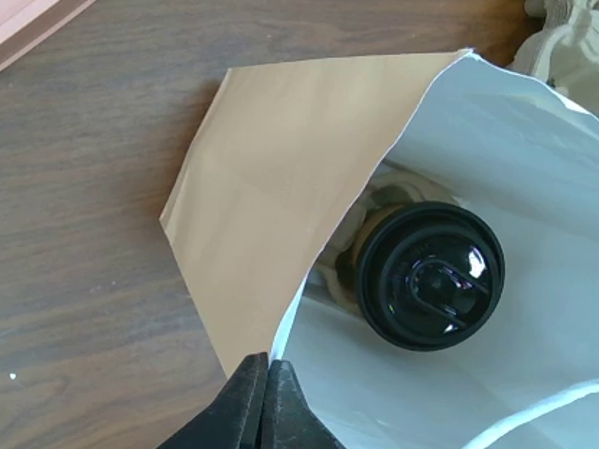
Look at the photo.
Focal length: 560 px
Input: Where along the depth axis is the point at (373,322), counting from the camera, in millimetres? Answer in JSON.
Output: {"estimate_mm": 316}
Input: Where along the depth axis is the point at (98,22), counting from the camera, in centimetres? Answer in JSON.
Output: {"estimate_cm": 36.2}
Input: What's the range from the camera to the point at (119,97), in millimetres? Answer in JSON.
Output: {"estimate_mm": 369}
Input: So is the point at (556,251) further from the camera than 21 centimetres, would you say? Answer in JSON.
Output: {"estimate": true}
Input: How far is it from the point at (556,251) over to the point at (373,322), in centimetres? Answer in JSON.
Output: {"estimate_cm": 10.4}
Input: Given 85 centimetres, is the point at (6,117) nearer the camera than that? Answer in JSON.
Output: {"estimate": true}
